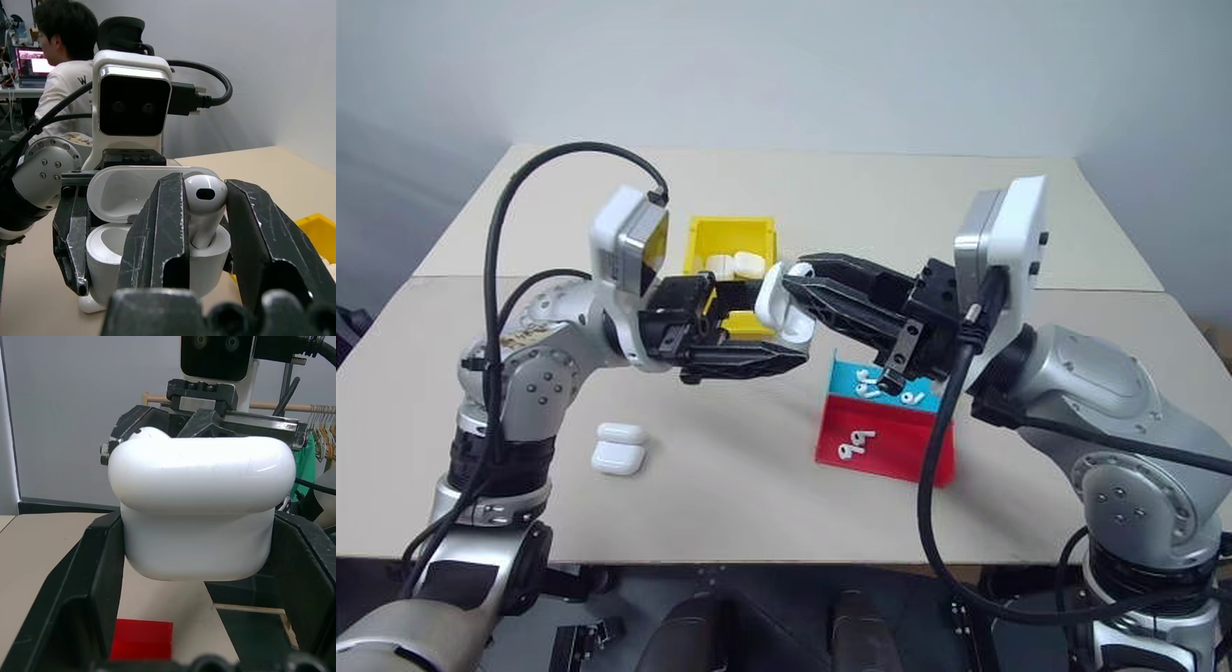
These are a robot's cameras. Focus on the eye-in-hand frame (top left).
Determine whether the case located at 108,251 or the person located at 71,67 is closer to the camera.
The case

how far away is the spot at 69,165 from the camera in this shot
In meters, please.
0.232 m

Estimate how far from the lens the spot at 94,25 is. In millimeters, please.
993 mm

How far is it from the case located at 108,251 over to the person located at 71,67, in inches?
38.9 in

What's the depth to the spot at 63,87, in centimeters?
93.5 cm

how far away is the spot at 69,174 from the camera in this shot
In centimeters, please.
14.9 cm

